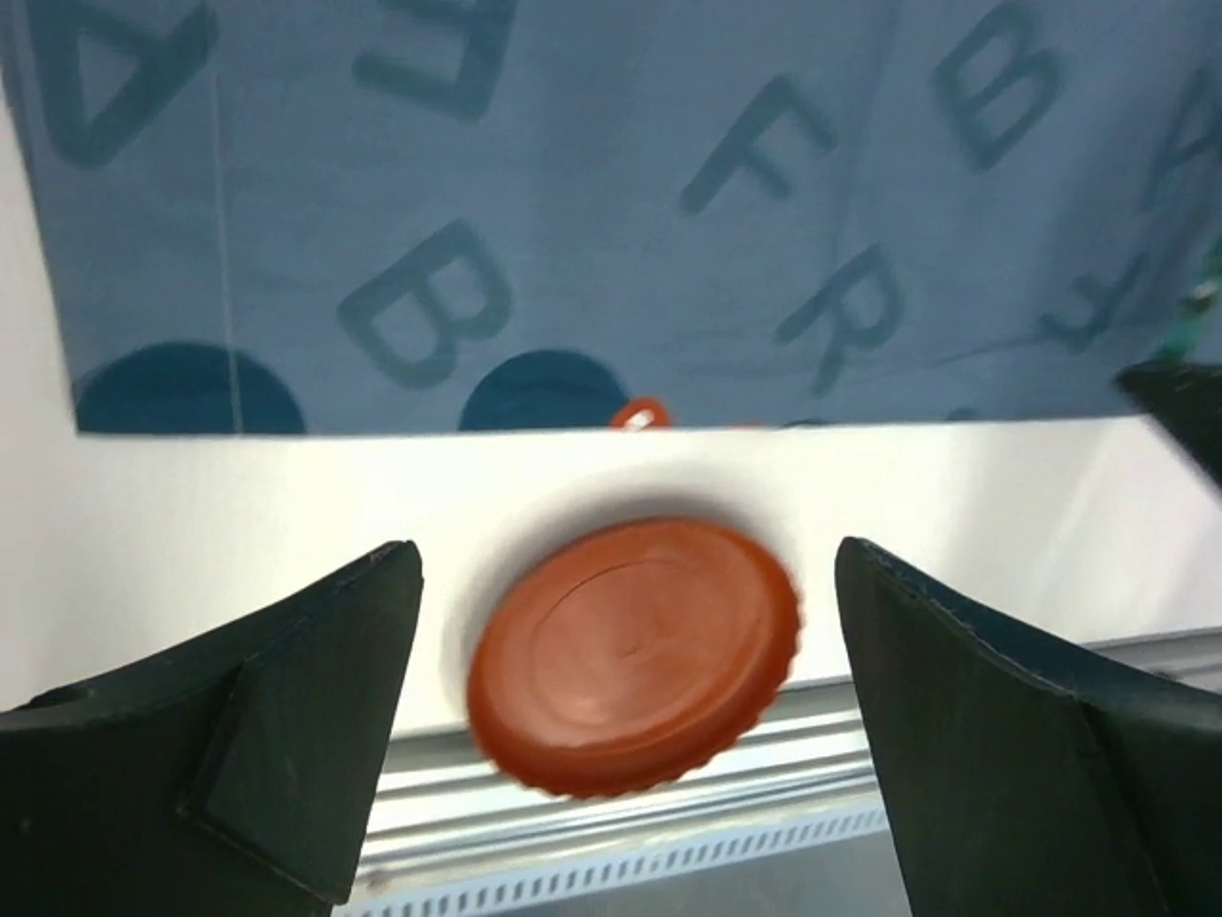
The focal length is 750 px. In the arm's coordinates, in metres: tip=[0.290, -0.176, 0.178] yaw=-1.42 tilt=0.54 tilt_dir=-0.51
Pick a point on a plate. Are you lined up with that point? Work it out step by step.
Plate: at (631, 654)
Going straight down, the gripper lands at: (488, 343)
Error right in the image ≈ 0.059 m
Error up in the image ≈ -0.174 m
Image right, in the arm's axes = (cos(yaw), sin(yaw)) = (cos(-1.42), sin(-1.42)) = (0.150, -0.989)
Image up, in the arm's axes = (-sin(yaw), cos(yaw)) = (0.989, 0.150)
Move = error right × image right + error up × image up = 0.059 × (0.150, -0.989) + (-0.174) × (0.989, 0.150) = (-0.163, -0.084) m
Target = tip + move = (0.290, -0.176) + (-0.163, -0.084) = (0.127, -0.260) m
Distance to move = √((-0.163)² + (-0.084)²) = 0.183 m
Lined up (within 0.02 m)? 0.183 ≥ 0.02, so no
